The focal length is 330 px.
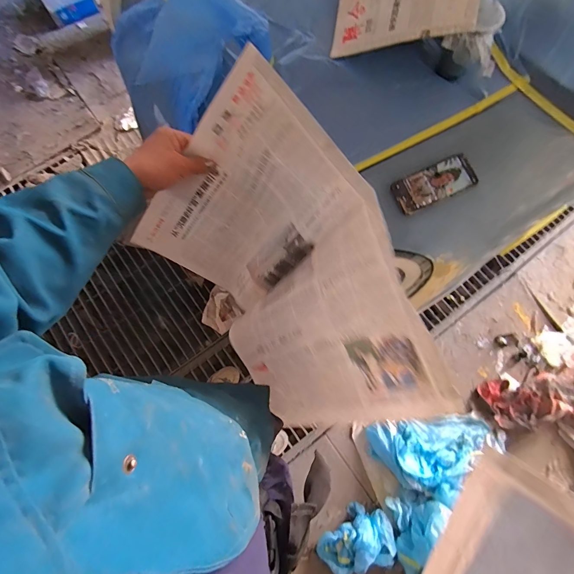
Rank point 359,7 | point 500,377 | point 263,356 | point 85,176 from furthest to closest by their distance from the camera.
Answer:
1. point 500,377
2. point 359,7
3. point 263,356
4. point 85,176

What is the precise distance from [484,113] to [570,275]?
1449mm

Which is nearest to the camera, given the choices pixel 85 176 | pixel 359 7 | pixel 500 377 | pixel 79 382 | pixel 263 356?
pixel 79 382

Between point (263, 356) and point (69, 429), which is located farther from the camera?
point (263, 356)

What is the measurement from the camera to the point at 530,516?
0.309m

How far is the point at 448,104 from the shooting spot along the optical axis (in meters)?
0.684

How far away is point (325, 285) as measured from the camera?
0.451 metres

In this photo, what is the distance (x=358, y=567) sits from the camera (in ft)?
3.853

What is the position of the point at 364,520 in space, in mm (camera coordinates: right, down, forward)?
(294, 890, 1244)

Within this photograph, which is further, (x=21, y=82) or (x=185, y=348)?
(x=21, y=82)

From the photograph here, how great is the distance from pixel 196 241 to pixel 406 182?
44.1 centimetres

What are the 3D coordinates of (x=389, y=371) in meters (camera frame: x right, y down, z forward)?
(0.122, 0.100, 0.389)

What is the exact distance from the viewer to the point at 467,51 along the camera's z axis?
619 mm

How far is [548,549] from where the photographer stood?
29.9cm

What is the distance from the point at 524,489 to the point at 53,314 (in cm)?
53.7

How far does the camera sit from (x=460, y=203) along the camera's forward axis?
665 millimetres

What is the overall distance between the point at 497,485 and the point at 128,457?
0.343m

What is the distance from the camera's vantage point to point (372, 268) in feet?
1.307

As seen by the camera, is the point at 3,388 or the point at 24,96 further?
the point at 24,96

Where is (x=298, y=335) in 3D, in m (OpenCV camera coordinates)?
(0.018, 0.074, 0.501)

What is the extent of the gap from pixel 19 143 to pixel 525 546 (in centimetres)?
244.1

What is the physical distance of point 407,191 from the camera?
67.2cm

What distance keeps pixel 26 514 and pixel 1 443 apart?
0.117ft
